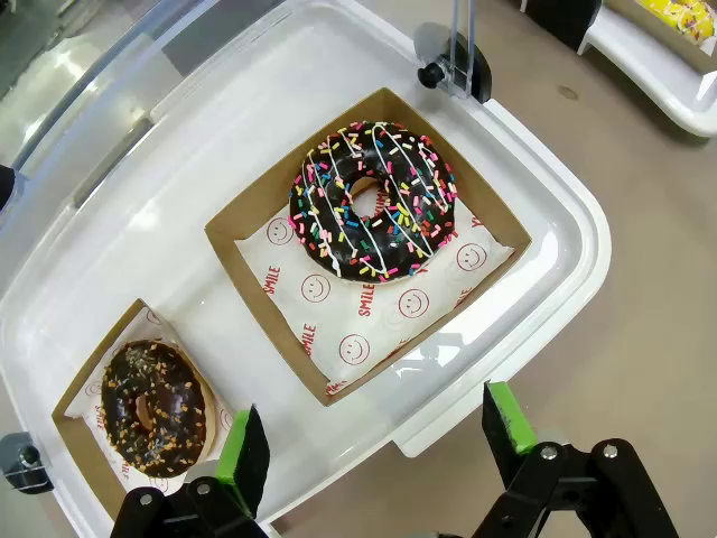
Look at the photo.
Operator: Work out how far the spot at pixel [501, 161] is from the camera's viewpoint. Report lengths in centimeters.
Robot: Approximately 22.8 cm.
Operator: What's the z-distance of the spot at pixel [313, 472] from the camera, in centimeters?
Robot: Approximately 22.3 cm.
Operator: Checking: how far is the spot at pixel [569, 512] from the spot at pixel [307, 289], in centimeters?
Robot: About 22.7 cm, straight-line.
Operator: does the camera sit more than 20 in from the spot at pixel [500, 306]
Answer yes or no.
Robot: No
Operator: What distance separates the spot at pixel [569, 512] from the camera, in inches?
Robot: Close to 8.3 in.
